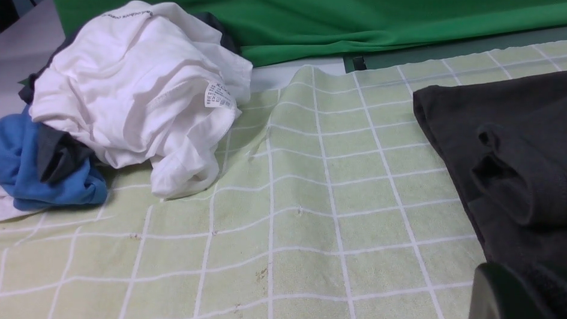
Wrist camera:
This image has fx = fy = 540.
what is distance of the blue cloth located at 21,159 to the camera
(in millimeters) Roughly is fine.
444 mm.
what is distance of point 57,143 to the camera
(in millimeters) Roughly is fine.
438 mm.
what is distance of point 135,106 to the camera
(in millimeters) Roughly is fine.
451 mm.
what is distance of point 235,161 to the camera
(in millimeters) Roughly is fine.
466 mm.
